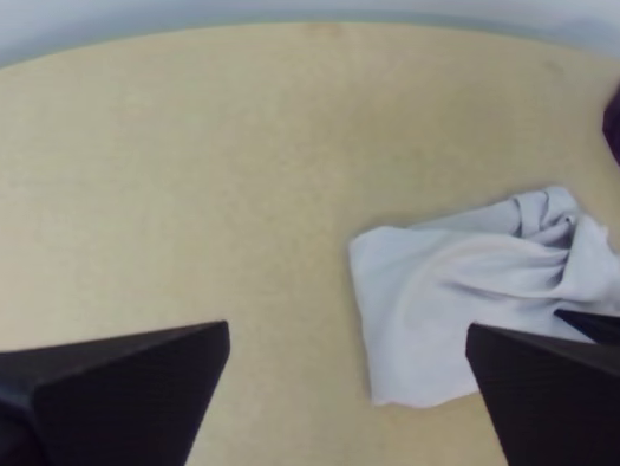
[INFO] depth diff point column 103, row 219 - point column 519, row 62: -11.8 cm
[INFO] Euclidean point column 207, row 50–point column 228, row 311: 24.4 cm
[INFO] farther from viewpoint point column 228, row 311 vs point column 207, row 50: point column 207, row 50
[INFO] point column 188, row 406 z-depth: 8.5 cm
